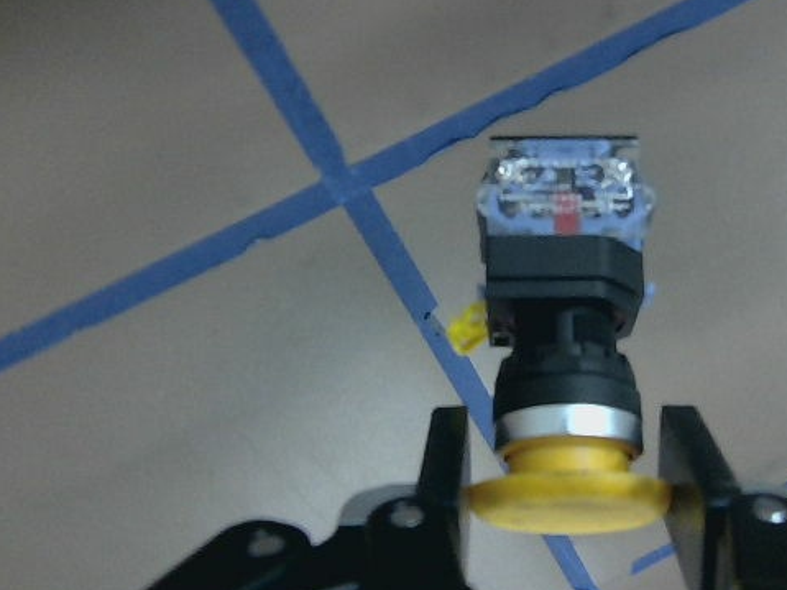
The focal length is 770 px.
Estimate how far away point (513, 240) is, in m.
0.153
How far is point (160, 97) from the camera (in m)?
0.199
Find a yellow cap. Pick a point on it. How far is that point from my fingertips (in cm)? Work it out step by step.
Where the fingertips would meet: pixel (564, 453), depth ~ 15.9 cm
Yellow cap: pixel (570, 483), depth ~ 13.3 cm
Forward = object depth - fingertip depth = 13.3 - 15.9 = -2.6 cm
Right of the fingertips ~ -0.1 cm
Down from the fingertips ~ -0.1 cm
Total distance = sqrt(forward**2 + right**2 + down**2) = sqrt((-2.6)**2 + (-0.1)**2 + (-0.1)**2) = 2.6 cm
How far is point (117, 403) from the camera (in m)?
0.240
